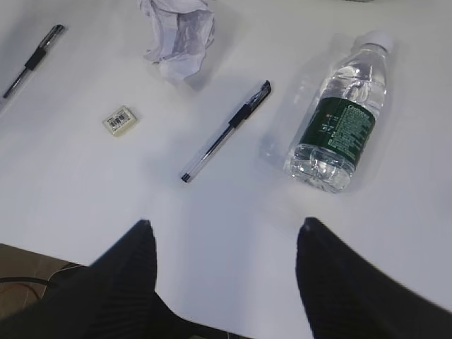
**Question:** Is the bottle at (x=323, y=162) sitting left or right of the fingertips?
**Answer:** right

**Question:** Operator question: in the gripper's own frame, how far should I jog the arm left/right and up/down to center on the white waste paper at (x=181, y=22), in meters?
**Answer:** left: 0.043 meters, up: 0.047 meters

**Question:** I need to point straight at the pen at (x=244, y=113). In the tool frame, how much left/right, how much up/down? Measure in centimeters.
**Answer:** right: 2.8 centimeters, down: 4.5 centimeters

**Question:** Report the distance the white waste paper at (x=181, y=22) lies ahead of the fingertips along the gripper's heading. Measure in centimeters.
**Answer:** 32.8 centimeters

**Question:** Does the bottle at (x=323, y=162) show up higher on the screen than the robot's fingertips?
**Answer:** yes

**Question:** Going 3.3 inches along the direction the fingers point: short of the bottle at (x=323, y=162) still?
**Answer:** yes

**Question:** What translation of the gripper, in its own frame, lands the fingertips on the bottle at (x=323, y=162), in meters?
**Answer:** right: 0.098 meters, down: 0.068 meters, forward: 0.194 meters

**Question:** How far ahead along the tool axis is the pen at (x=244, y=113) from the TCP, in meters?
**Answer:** 0.277 meters

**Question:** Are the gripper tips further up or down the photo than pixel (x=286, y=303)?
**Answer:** up

